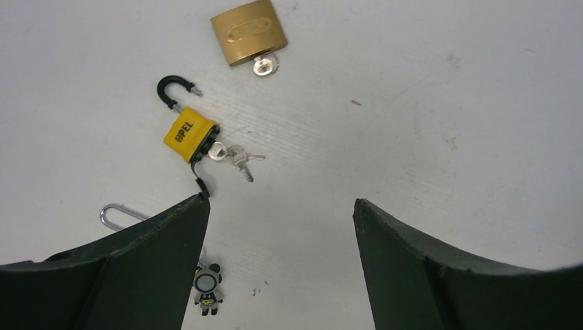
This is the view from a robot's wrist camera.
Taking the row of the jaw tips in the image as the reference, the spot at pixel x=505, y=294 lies below it.
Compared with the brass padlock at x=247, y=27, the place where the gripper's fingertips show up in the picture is lower.
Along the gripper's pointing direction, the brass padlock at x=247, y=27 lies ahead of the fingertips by 22 centimeters.
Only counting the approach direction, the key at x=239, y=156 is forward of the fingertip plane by 13 centimeters.
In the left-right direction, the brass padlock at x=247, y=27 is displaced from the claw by 4 centimeters to the left.
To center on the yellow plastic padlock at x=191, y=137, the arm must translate left.
